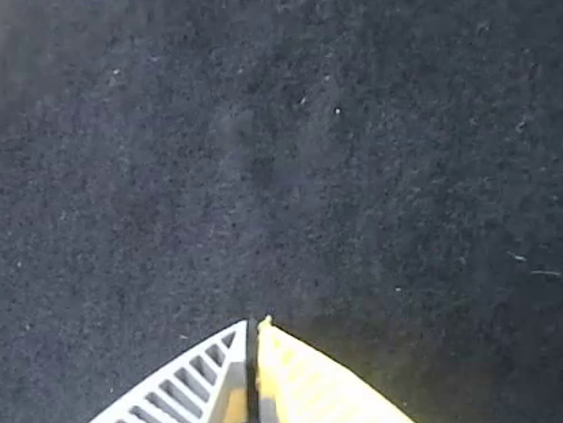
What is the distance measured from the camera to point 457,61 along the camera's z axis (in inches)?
5.53

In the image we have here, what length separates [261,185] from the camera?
0.469ft

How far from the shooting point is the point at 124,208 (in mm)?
147

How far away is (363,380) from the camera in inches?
5.25

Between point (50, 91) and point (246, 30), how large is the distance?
50mm

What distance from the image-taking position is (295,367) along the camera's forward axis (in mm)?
112

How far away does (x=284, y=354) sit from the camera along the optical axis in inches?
4.57

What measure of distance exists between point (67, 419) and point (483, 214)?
10.6 centimetres

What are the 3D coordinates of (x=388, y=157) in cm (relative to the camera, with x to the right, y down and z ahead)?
(2.4, -1.2, 14.0)

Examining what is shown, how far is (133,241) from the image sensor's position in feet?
0.479

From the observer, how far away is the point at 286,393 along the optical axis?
106mm

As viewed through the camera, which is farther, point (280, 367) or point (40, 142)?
point (40, 142)

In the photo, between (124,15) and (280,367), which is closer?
(280,367)

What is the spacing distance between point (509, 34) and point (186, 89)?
0.074 m

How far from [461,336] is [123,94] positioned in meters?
0.097

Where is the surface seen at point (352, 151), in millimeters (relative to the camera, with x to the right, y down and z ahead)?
(16, -14, 141)

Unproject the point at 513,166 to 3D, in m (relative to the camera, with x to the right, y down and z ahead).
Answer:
(0.051, -0.010, 0.136)

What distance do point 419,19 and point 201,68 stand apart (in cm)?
5.1

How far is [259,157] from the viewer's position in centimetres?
14.4

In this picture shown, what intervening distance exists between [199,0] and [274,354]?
0.087 m
